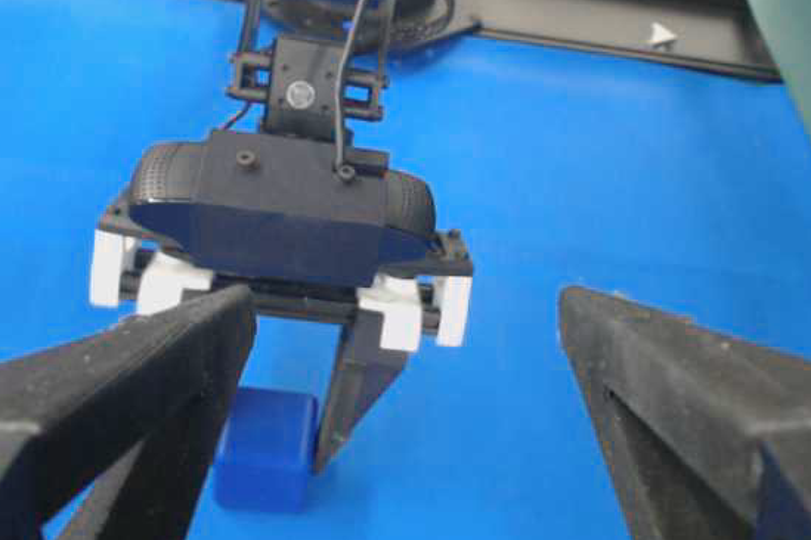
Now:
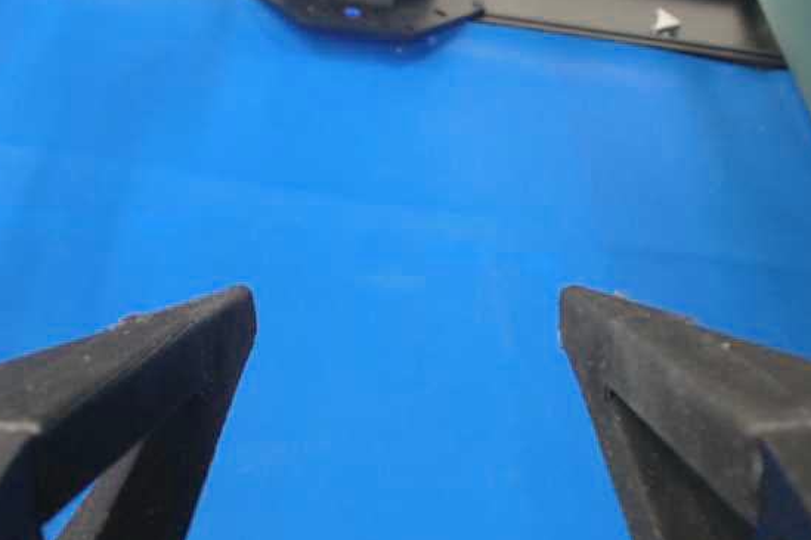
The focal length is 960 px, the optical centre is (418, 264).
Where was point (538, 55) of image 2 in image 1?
[535, 68]
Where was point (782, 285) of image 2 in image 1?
[778, 296]
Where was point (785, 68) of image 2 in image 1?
[780, 82]
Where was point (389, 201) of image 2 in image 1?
hidden
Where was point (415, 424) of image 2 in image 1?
[412, 434]
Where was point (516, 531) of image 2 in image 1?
out of view
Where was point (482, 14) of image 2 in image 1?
[480, 28]
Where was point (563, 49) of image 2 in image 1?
[560, 62]
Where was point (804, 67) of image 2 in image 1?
[798, 79]
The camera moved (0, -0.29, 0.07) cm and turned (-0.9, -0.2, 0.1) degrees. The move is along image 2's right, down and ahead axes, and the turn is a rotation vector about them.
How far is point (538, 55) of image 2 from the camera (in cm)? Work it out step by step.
In image 1: (535, 68)
Lens distortion: small
Without the rotation = (535, 68) rotated by (0.9, 0.2, -0.1) degrees = (538, 52)
Parallax in y = 52 - 55 = -3 px, too small to triangulate
Depth: about 75.5 cm
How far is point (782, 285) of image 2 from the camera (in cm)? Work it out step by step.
In image 1: (778, 296)
Lens distortion: small
Without the rotation = (778, 296) rotated by (0.9, 0.2, -0.1) degrees = (782, 280)
Parallax in y = 280 - 285 = -5 px, too small to triangulate
Depth: about 59.3 cm
